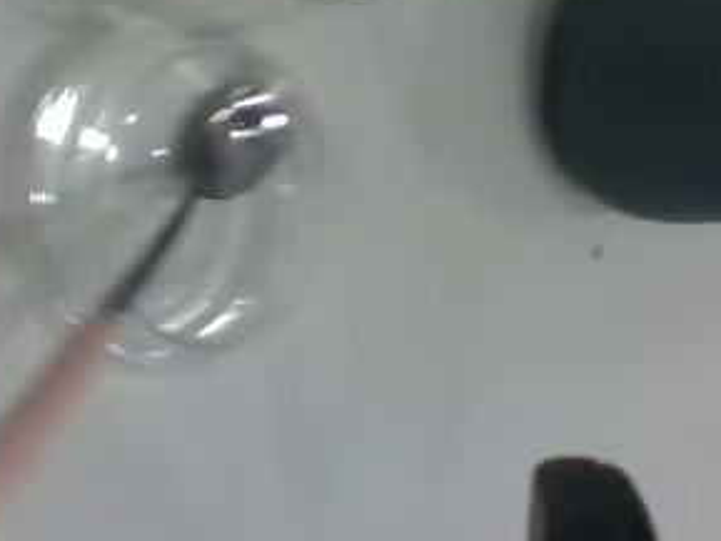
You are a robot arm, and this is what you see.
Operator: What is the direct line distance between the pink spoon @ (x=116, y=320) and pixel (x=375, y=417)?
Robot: 103 millimeters
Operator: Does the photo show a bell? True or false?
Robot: false
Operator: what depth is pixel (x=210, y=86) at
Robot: 393 millimeters
